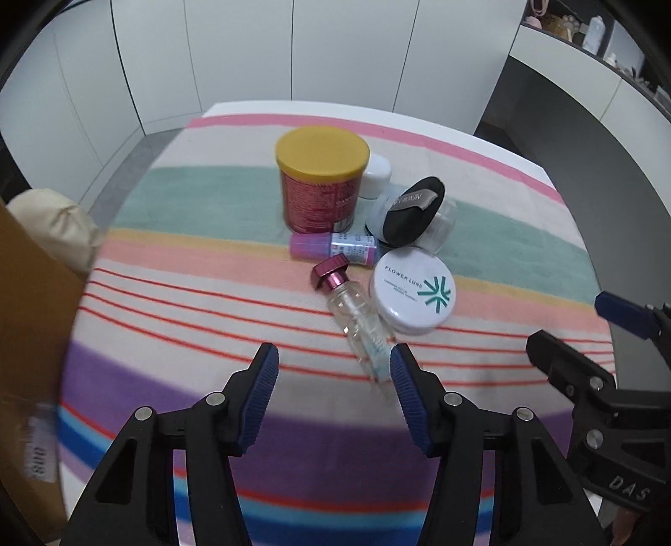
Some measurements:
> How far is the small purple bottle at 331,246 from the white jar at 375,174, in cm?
7.4 cm.
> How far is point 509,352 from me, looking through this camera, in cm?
15.1 cm.
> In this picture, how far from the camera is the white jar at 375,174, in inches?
7.2 in.
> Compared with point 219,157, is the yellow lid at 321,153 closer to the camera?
Yes.
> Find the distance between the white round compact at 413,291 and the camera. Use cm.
14.8 cm.
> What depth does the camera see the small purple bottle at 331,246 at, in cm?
15.7 cm.
